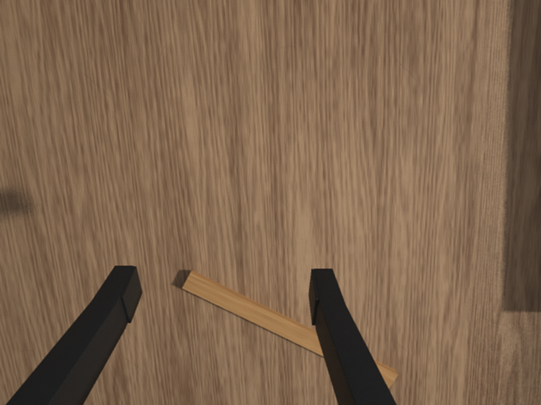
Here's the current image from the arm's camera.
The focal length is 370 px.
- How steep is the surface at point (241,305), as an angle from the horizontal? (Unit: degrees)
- 0 degrees
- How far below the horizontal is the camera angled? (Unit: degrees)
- 79 degrees
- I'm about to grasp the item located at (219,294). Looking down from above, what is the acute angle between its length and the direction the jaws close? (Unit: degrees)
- 28 degrees
